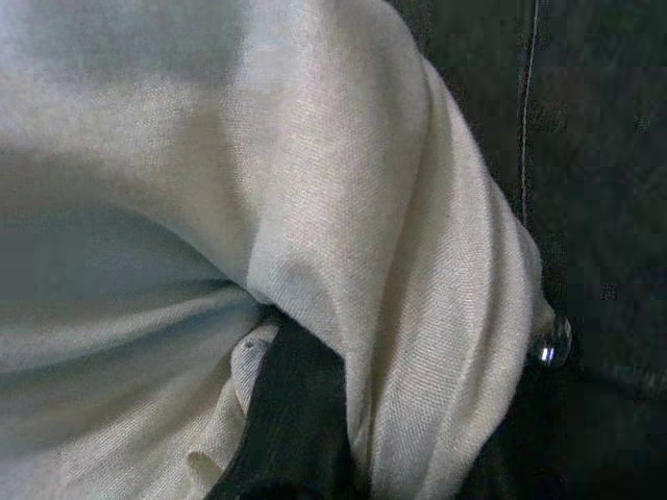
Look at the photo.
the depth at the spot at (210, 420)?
about 3.3 inches
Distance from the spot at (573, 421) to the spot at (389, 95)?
about 2.7 inches
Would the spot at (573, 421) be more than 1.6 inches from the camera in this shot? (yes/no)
yes
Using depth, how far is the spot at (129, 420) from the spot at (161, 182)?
about 2.0 inches
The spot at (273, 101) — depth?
about 2.4 inches
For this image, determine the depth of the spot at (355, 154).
about 2.2 inches
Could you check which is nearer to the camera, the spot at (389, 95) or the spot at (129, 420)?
the spot at (389, 95)
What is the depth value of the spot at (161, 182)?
about 2.4 inches
